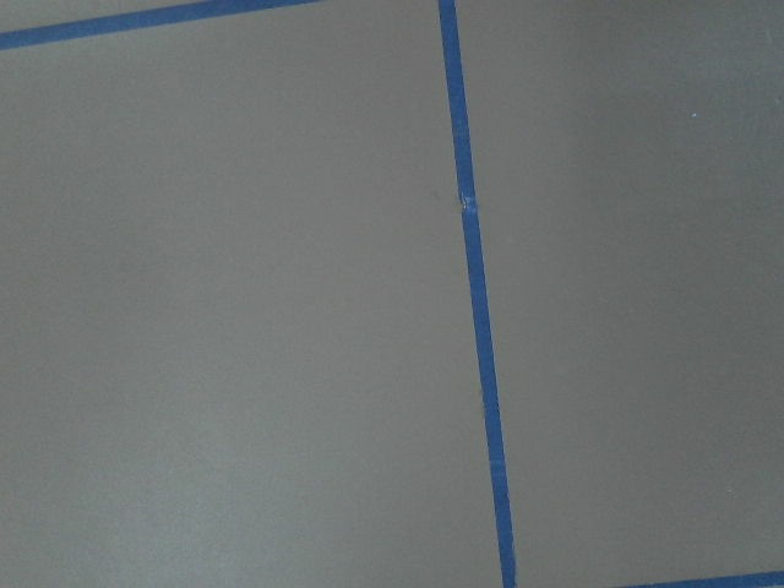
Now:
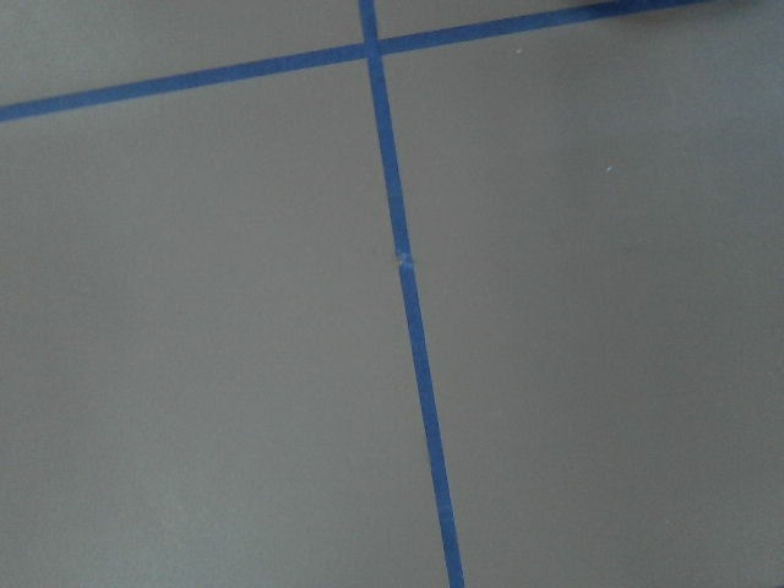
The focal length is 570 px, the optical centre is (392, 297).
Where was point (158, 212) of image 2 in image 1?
[210, 145]
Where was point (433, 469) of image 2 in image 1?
[487, 423]
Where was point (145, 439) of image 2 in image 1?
[193, 380]
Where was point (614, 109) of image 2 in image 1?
[703, 46]
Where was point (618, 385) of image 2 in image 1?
[686, 344]
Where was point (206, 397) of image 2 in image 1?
[256, 340]
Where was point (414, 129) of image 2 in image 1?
[485, 62]
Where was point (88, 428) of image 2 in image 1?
[136, 367]
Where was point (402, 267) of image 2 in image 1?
[465, 212]
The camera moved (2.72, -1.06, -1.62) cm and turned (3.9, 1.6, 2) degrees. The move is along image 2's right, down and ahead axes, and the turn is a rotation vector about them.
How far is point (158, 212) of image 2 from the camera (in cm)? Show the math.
Same point in image 1: (210, 145)
Lens distortion: small
With the camera's turn undone = (210, 145) rotated by (-3.9, -1.6, -2) degrees = (191, 191)
Shift in x = 191 - 158 = 33 px
Pixels from centre = 191 - 392 = -201 px
Depth = (focal length * move right - pixels from centre * move ahead) / shift = (570 * 2.72 - (-201) * (-1.62)) / 33 = (1550.4 - 325.62) / 33 = 1224.78 / 33 = 37.1 cm
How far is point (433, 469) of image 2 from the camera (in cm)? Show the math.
Same point in image 1: (487, 423)
Lens distortion: small
With the camera's turn undone = (487, 423) rotated by (-3.9, -1.6, -2) degrees = (477, 461)
Shift in x = 477 - 433 = 44 px
Pixels from centre = 477 - 392 = 85 px
Depth = (focal length * move right - pixels from centre * move ahead) / shift = (570 * 2.72 - 85 * (-1.62)) / 44 = (1550.4 - (-137.7)) / 44 = 1688.1 / 44 = 38.4 cm
